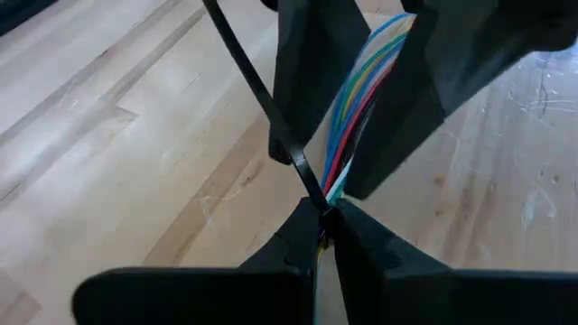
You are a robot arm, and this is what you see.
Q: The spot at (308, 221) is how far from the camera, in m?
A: 0.084 m
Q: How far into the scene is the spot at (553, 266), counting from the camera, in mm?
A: 105 mm
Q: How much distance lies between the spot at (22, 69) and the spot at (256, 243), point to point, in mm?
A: 258 mm
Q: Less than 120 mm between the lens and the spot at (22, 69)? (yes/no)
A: no
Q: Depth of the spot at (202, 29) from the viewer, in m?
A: 0.228 m
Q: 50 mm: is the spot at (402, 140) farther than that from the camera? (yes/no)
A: yes
